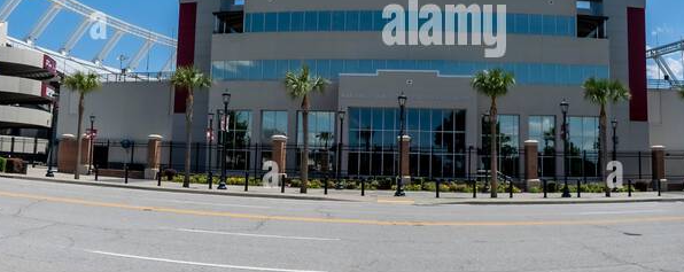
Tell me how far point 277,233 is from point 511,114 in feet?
124

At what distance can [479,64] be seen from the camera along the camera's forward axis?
50.9 metres

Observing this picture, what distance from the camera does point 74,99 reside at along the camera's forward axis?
6700 cm

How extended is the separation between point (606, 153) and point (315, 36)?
81.6 ft

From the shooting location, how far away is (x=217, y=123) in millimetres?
56613

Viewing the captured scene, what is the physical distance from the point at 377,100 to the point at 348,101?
2.17m

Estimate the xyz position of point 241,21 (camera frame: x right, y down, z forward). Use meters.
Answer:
(-9.04, -10.70, 61.80)

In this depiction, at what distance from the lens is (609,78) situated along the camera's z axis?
5157 cm

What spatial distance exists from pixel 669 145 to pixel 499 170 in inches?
726

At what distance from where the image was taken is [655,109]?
5473cm

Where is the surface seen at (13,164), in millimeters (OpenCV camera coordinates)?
(-21570, 1721, 47937)

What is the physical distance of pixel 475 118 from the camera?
159ft

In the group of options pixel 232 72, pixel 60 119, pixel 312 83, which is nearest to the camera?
pixel 312 83

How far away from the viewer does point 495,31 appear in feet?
167

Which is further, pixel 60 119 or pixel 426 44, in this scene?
pixel 60 119

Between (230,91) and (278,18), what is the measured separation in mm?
7149

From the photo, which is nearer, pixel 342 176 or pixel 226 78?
pixel 342 176

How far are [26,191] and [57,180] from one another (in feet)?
40.1

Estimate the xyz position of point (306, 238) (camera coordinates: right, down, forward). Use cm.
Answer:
(-66, 211, 1413)

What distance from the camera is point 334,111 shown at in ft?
169

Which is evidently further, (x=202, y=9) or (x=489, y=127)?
(x=202, y=9)

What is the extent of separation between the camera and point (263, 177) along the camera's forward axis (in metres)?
42.6

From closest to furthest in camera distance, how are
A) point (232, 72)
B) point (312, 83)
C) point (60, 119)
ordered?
1. point (312, 83)
2. point (232, 72)
3. point (60, 119)
